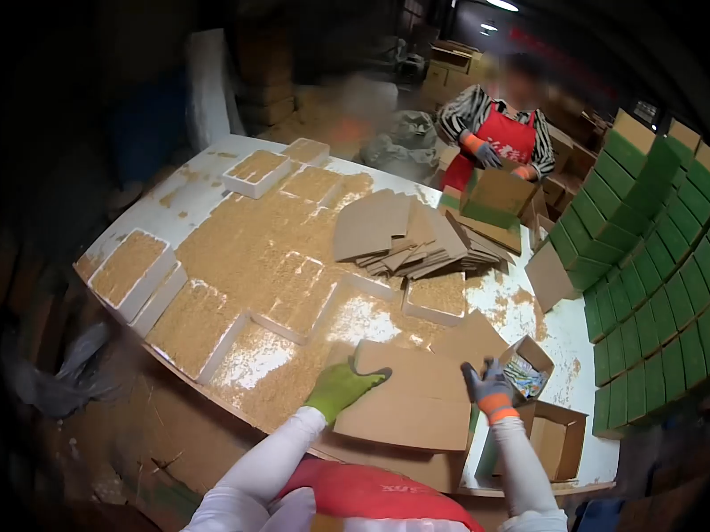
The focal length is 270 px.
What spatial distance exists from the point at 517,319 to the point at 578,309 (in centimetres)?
44.6

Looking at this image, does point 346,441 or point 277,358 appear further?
point 277,358

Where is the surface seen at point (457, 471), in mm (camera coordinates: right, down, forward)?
(258, 526, 508)

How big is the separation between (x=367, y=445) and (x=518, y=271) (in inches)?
36.37

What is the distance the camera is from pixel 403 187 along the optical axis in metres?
1.246

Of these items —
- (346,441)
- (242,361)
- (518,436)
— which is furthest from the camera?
(242,361)

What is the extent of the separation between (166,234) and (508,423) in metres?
1.208

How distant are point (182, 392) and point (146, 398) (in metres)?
0.299

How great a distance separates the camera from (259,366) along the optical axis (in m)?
0.663

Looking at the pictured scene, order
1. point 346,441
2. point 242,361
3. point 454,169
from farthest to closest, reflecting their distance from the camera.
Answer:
point 454,169, point 242,361, point 346,441

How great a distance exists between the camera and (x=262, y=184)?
0.959 meters

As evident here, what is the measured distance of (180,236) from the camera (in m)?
0.896

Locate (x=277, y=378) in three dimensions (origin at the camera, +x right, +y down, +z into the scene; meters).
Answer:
(-0.200, 0.292, 0.643)

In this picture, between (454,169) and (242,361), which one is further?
(454,169)

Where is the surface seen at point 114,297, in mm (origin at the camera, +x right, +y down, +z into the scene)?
(-593, 83, 469)

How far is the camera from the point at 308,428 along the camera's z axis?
35.3cm

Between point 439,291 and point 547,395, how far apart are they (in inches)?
22.25

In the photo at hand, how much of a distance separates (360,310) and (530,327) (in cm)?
65.3

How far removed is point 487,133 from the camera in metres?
1.052

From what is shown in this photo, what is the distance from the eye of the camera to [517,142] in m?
1.022

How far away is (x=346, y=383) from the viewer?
1.396 ft

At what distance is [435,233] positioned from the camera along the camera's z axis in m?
0.789

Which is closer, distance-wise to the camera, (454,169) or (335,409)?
(335,409)
